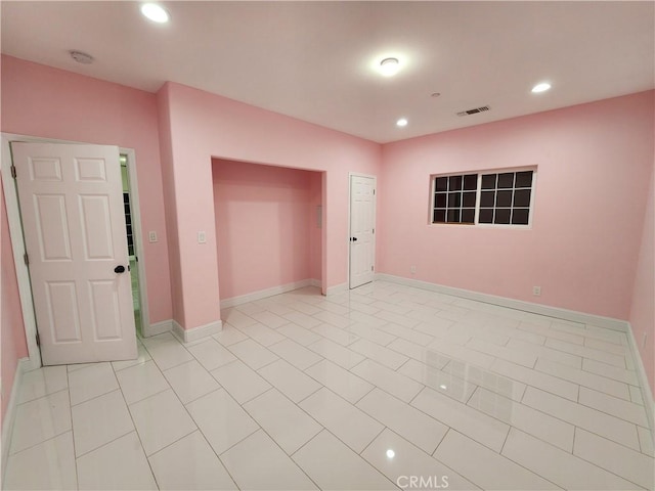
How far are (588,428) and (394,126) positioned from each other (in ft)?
13.2

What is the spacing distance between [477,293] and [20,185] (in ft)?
18.5

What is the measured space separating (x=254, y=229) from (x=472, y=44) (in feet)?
11.7

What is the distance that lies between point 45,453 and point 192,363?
1.07 m

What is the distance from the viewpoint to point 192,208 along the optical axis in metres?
3.00

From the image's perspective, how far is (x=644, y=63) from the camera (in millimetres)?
2398

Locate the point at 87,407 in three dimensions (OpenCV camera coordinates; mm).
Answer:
(-1853, 1253, 2092)

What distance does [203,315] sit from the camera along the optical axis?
318 centimetres

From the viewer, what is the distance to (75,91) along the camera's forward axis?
256cm

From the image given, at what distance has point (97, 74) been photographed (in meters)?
2.59

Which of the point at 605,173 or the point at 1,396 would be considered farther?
the point at 605,173

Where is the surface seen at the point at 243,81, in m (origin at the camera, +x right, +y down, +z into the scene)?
(-0.85, -1.66, 2.74)

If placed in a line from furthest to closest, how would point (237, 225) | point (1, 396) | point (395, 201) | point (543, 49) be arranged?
point (395, 201) > point (237, 225) > point (543, 49) > point (1, 396)

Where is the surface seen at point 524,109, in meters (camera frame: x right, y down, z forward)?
(2.57, -1.77, 3.53)

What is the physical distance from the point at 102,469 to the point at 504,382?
2.99 metres

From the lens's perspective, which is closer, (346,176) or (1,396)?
(1,396)

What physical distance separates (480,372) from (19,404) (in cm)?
384

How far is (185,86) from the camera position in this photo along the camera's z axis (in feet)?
9.29

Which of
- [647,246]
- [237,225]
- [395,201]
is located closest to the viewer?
[647,246]

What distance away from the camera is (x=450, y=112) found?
142 inches

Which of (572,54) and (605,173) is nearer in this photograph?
(572,54)

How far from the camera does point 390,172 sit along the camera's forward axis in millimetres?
5355

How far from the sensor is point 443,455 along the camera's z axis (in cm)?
168
